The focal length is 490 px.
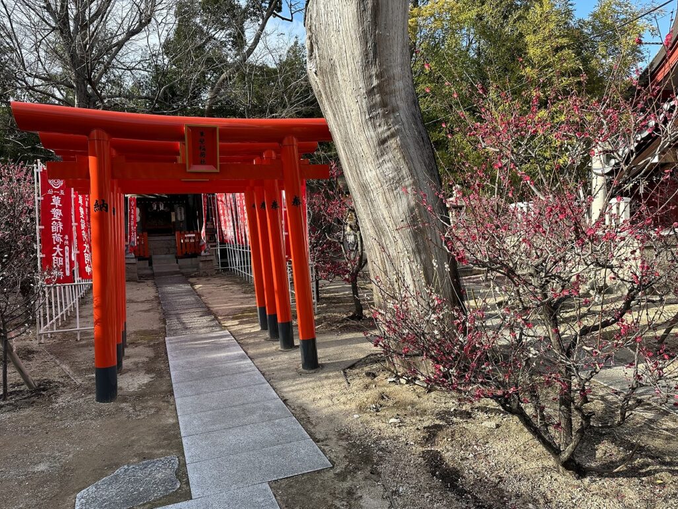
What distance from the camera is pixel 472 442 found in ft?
11.8

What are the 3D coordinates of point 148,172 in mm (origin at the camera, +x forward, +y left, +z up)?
(5315, 2078, 891)

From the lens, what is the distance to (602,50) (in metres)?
10.4

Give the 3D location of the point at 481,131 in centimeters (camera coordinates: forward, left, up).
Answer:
(358, -105, 90)

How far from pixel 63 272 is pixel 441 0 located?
1069 centimetres

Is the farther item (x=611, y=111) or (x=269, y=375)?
(x=269, y=375)

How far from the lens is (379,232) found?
15.9 feet

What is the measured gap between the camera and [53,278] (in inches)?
282

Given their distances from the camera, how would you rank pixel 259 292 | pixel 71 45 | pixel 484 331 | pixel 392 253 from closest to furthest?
pixel 484 331
pixel 392 253
pixel 259 292
pixel 71 45

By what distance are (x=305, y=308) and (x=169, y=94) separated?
1218cm

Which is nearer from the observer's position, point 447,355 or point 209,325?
point 447,355

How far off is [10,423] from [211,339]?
3.24 m

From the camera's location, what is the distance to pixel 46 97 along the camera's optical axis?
45.0 feet

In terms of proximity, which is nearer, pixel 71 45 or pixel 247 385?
pixel 247 385

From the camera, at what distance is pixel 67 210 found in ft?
24.5

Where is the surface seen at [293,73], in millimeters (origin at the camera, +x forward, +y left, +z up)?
(14945, 1384, 5537)

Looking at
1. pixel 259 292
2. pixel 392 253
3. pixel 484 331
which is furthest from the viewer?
pixel 259 292

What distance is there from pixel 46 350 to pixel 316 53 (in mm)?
5702

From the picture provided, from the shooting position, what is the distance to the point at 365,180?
4.80 metres

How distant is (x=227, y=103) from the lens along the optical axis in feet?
50.9

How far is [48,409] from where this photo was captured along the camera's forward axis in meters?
4.75

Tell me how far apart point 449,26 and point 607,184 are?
33.1 ft

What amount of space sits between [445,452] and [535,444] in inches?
25.4
